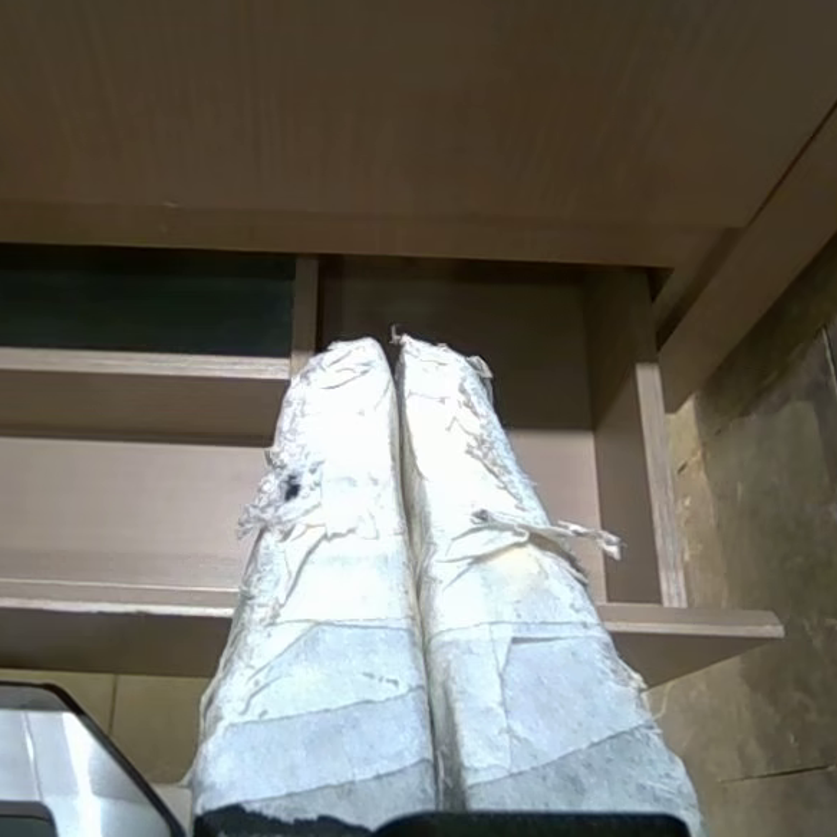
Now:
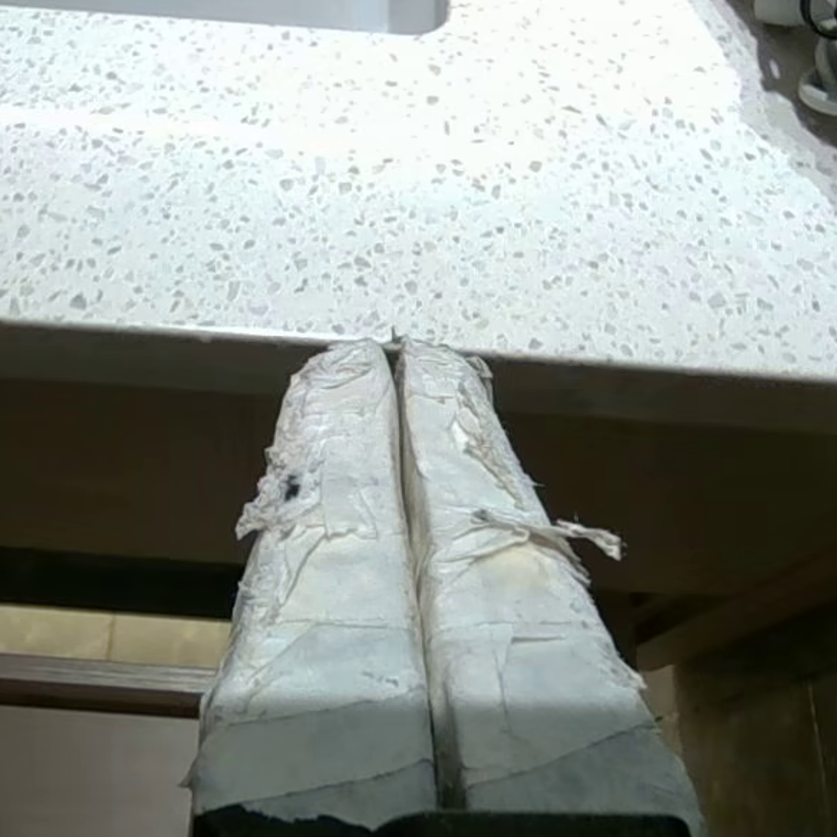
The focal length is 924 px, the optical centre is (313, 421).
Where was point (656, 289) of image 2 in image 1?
out of view
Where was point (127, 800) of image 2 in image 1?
[171, 515]
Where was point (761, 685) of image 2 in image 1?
[778, 363]
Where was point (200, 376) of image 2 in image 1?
out of view
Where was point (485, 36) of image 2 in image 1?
out of view
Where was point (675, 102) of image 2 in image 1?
out of view
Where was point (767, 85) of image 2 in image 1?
out of view
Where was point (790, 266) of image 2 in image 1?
out of view
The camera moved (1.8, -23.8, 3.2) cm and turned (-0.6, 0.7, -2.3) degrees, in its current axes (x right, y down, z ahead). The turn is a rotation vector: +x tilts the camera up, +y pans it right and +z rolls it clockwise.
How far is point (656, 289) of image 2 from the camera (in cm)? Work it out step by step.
Same point in image 1: out of view, so can't triangulate
Depth: about 27.6 cm
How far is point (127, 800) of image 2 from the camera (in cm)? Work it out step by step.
Same point in image 1: (171, 515)
Lens distortion: small
Without the rotation = (171, 515) rotated by (0.6, -0.7, 2.3) degrees = (156, 499)
Parallax in y = 499 - 800 = -301 px
Pixels from centre = 499 - 421 = 78 px
Depth = (focal length * move down - pixels from centre * move ahead) / parallax = (924 * (-23.8) - 78 * 3.2) / (-301) = (-21991.2 - 249.6) / (-301) = -22240.8 / (-301) = 73.9 cm
